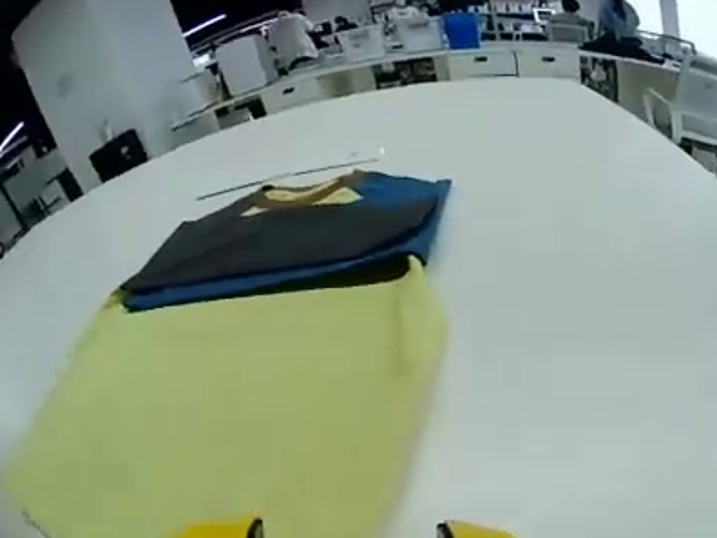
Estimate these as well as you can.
<question>how far away is point (171, 66) from the camera in this shot
Use a full sentence.</question>
<answer>Point (171, 66) has a depth from the camera of 267.5 centimetres.</answer>
<question>what depth is point (325, 142) at
Use a full sentence.</question>
<answer>From the lens, point (325, 142) is about 62.0 centimetres away.</answer>
<question>Measure point (243, 288) to point (315, 151), straight line. Use a full sentence.</question>
<answer>The segment joining point (243, 288) and point (315, 151) has a length of 35.8 centimetres.</answer>
<question>camera to point (152, 82) distance pls
Use a full sentence.</question>
<answer>The z-distance from the camera to point (152, 82) is 248.5 centimetres.</answer>
<question>Could you figure out which of point (243, 288) and point (198, 169) is farther away? Use a full sentence.</question>
<answer>Of point (243, 288) and point (198, 169), the more remote from the camera is point (198, 169).</answer>
